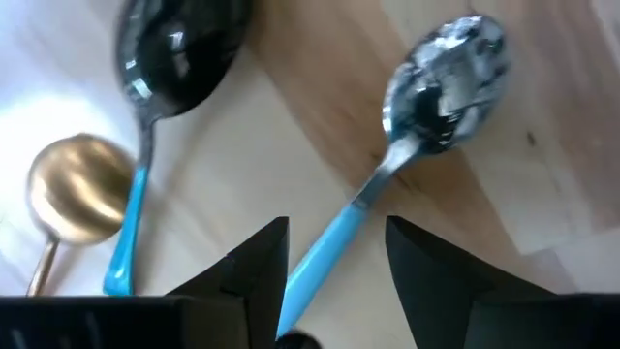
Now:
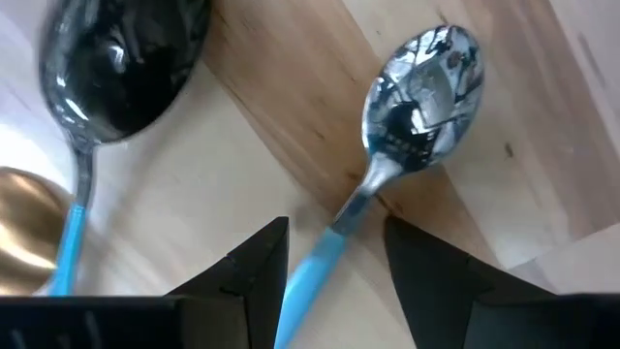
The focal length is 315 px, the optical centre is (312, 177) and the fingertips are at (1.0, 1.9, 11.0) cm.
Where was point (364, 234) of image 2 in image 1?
[383, 208]
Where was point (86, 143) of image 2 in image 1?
[149, 117]
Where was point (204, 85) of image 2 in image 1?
[247, 68]
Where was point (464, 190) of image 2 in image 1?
[482, 174]
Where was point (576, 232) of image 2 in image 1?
[598, 223]
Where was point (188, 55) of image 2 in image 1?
[234, 39]
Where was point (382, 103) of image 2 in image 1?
[407, 87]
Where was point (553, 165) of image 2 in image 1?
[577, 155]
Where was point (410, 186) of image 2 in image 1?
[428, 167]
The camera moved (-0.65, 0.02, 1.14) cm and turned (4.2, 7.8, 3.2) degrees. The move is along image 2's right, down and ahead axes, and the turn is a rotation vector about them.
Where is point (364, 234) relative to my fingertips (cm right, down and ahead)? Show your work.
Match in image 1: (383, 208)
Lens distortion: small
Without the rotation = (383, 208) rotated by (-4.2, -7.8, -3.2) degrees = (342, 228)
Shift in x = 342 - 364 = -22 px
Pixels from centre = 342 - 312 = 30 px
Depth = (focal length · move right - pixels from centre · move ahead) / shift = (315 · (-0.65) - 30 · 1.14) / (-22) = (-204.75 - 34.2) / (-22) = -238.95 / (-22) = 10.9 cm
Right of the camera = (x - centre x) · depth / focal length = (364 - 312) · 10.9 / 315 = 1.8 cm
Down from the camera = (y - centre y) · depth / focal length = (234 - 177) · 10.9 / 315 = 2.0 cm
From the fingertips = (right, down, depth) - fingertips = (1.8, 2.0, 10.9) - (1.0, 1.9, 11.0) = (0.8, 0.1, -0.1) cm
Is that point where the fingertips would close? yes
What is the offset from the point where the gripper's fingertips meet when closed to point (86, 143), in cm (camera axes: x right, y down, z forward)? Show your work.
Match in image 1: (149, 117)
Lens distortion: small
Without the rotation = (149, 117) rotated by (-4.2, -7.8, -3.2) degrees = (90, 148)
Shift in y = 148 - 143 = 5 px, too small to triangulate
Estimated depth ≈ 10.1 cm
Right of the camera = (x - centre x) · depth / focal length = (86 - 312) · 10.1 / 315 = -7.2 cm
Down from the camera = (y - centre y) · depth / focal length = (143 - 177) · 10.1 / 315 = -1.1 cm
From the fingertips = (right, down, depth) - fingertips = (-7.2, -1.1, 10.1) - (1.0, 1.9, 11.0) = (-8.2, -3.0, -0.9) cm
Is that point where the fingertips would close? no
